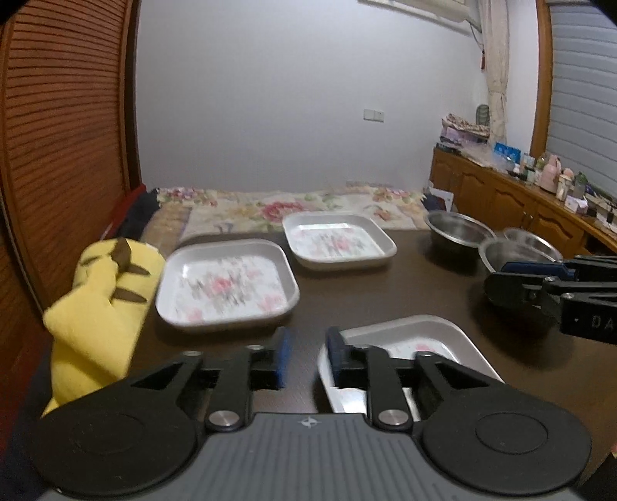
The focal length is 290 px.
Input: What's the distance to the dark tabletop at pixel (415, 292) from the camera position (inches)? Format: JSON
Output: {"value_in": 13.4}
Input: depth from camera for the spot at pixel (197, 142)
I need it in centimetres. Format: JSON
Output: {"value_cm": 188.3}
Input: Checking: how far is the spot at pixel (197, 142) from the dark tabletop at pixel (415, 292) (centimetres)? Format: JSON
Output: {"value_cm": 207.3}
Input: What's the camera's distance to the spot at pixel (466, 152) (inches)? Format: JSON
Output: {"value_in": 69.9}
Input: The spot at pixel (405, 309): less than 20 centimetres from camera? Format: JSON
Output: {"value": false}
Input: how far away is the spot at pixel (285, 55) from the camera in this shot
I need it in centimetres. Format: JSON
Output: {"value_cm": 164.2}
